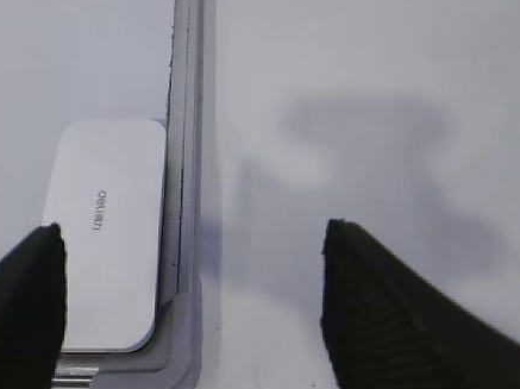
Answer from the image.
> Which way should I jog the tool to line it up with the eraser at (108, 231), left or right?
Left
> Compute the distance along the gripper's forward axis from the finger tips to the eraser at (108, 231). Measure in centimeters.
15.6 centimeters
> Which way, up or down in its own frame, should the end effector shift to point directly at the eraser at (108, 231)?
Down
